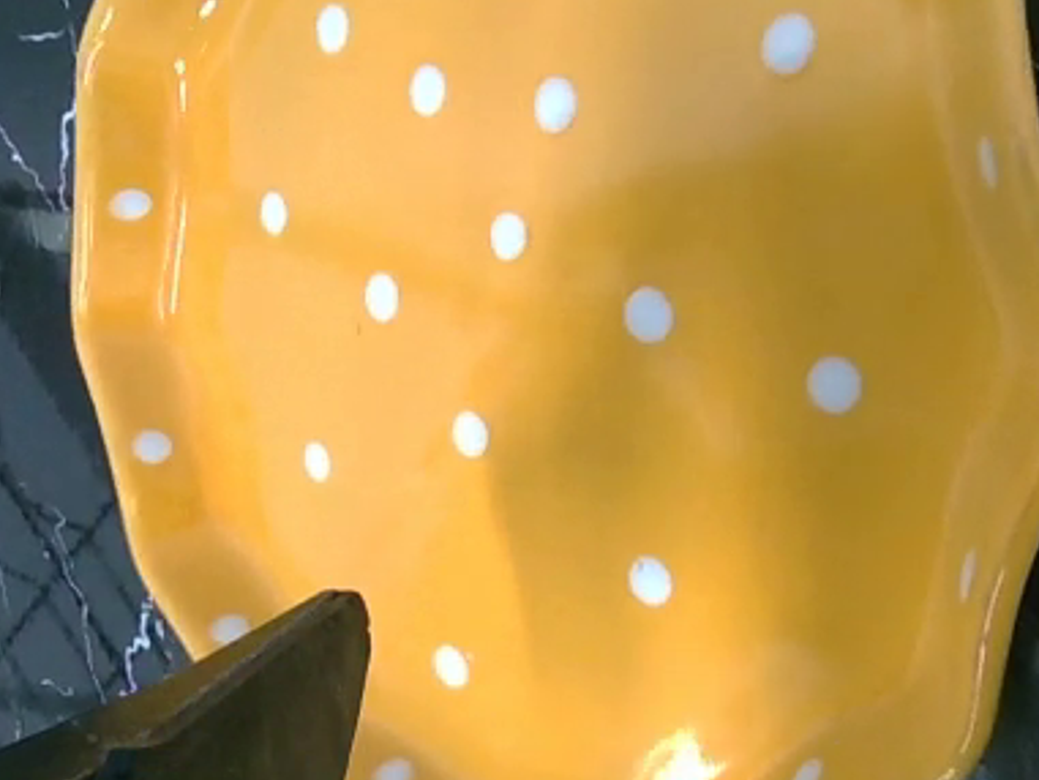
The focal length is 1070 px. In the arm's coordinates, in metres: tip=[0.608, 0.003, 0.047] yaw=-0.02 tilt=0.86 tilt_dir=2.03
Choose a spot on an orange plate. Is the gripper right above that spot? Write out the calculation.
Orange plate: pixel (576, 276)
Spot straight below the gripper: (716, 591)
Gap right in the image ≈ -0.023 m
Gap up in the image ≈ 0.049 m
Image right, in the arm's axes = (cos(yaw), sin(yaw)) = (cos(-0.02), sin(-0.02)) = (1.000, -0.020)
Image up, in the arm's axes = (-sin(yaw), cos(yaw)) = (0.020, 1.000)
Move = gap right · image right + gap up · image up = -0.023 · (1.000, -0.020) + 0.049 · (0.020, 1.000) = (-0.022, 0.049) m
Target = tip + move = (0.608, 0.003) + (-0.022, 0.049) = (0.586, 0.052) m
Distance to move = √((-0.022)² + 0.049²) = 0.054 m
Lined up (within 0.02 m)? 0.054 ≥ 0.02, so no
